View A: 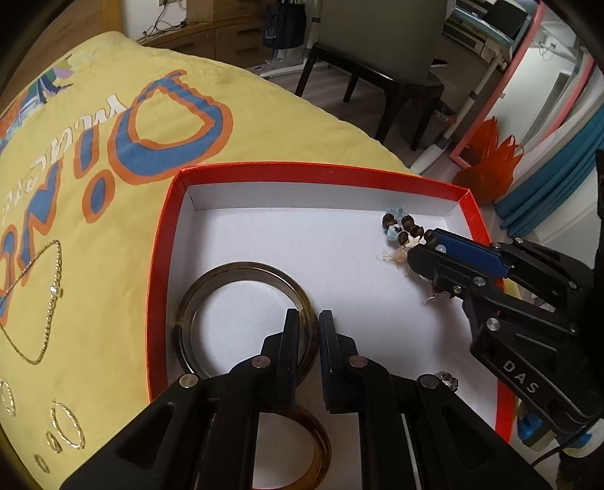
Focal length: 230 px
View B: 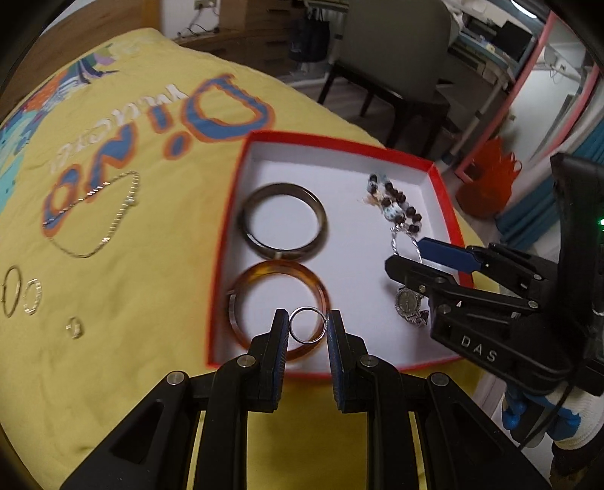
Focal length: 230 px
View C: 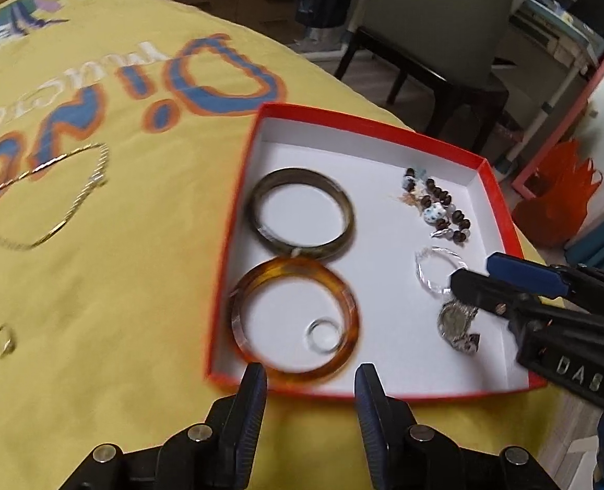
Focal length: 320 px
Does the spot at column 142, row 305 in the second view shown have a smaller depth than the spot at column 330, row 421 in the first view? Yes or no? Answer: No.
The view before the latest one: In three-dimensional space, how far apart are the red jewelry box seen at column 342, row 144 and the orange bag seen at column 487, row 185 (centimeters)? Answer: 110.5
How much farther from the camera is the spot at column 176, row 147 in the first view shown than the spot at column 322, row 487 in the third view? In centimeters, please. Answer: 3.1
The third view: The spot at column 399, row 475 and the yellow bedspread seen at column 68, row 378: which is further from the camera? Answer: yellow bedspread seen at column 68, row 378
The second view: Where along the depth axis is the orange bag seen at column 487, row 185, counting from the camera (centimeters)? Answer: 85.7
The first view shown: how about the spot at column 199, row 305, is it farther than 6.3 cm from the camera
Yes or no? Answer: Yes.
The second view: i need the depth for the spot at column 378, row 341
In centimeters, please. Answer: 16.9
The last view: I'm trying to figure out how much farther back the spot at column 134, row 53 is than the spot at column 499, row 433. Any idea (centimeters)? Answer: 19.2
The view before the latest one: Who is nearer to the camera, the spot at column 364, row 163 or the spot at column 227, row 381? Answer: spot at column 227, row 381
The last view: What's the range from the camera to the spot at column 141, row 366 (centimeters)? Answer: 14.8
